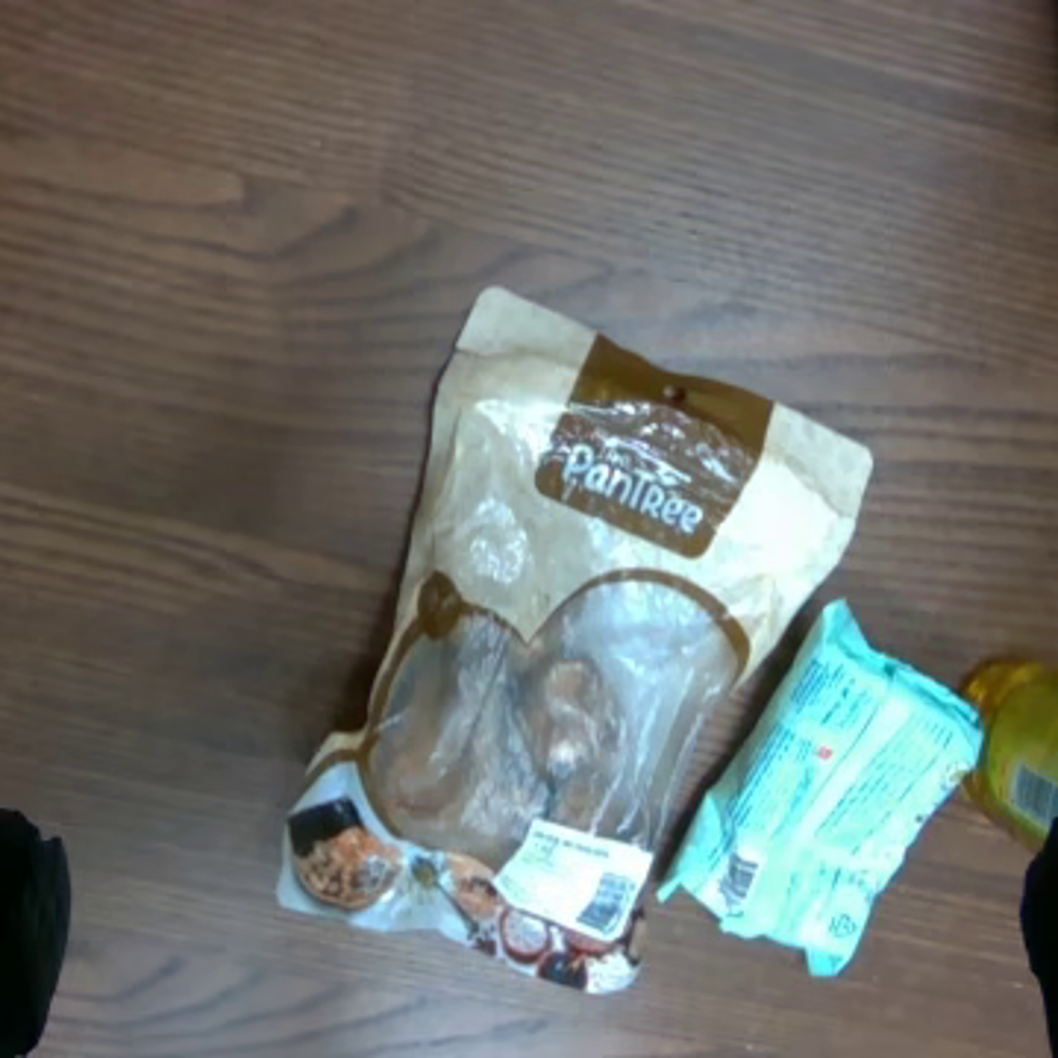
> So if the teal packet at (865,745) were to go to where the PanTree snack bag at (642,501) is, what's that move in the camera's left/right, up/down and forward/back? Measure in cm. Positive means left and up and forward. Return JSON.
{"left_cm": 7.9, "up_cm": 8.6, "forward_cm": -0.3}
> Is the teal packet at (865,745) narrow enough to fit in a gripper that opens to 10 cm? Return JSON.
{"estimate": true}
